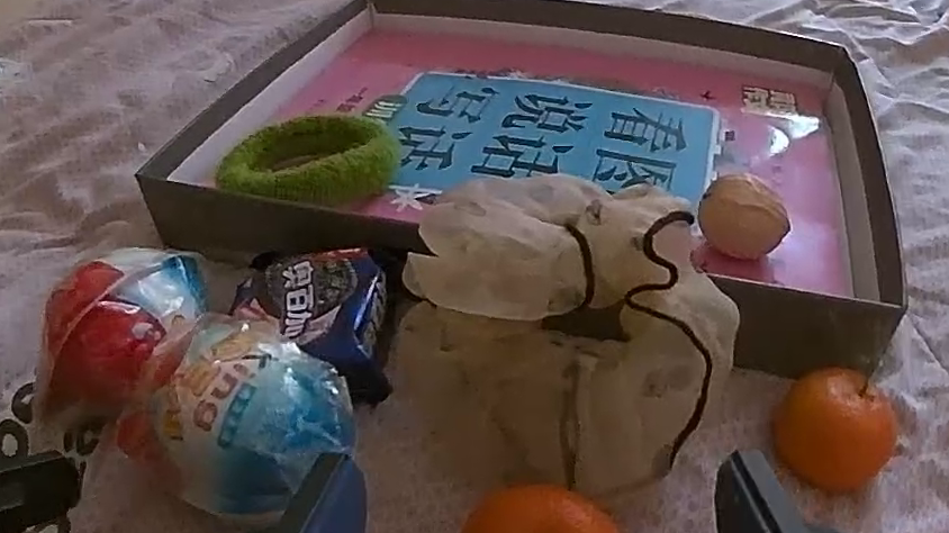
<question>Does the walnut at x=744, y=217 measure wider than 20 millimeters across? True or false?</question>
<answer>True</answer>
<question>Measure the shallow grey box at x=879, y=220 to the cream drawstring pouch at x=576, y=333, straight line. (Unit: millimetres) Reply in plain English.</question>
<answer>Around 150 millimeters.</answer>
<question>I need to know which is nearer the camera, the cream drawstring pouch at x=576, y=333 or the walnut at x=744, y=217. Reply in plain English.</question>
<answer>I'd say the cream drawstring pouch.</answer>
